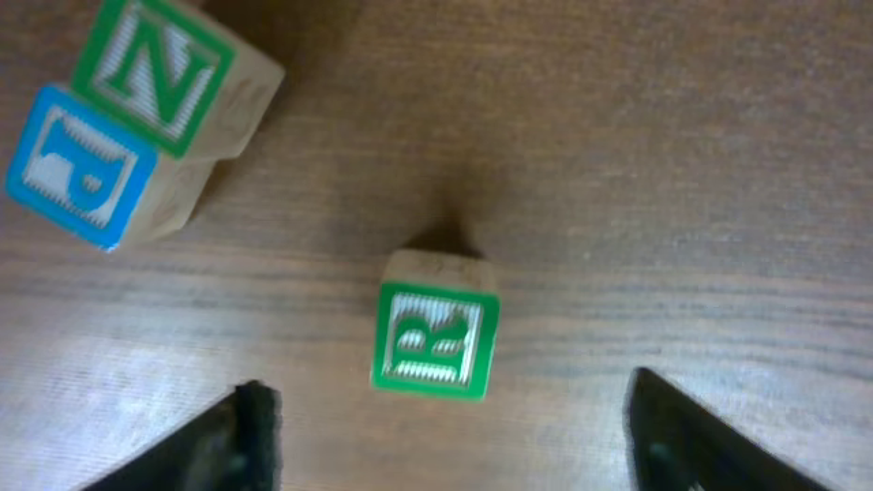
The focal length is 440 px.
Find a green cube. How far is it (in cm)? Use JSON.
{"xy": [438, 307], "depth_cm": 11.0}
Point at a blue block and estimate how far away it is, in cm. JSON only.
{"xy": [83, 162], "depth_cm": 10.4}
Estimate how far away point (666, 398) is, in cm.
8.0
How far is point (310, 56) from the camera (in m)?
0.126
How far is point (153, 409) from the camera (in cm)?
15.5
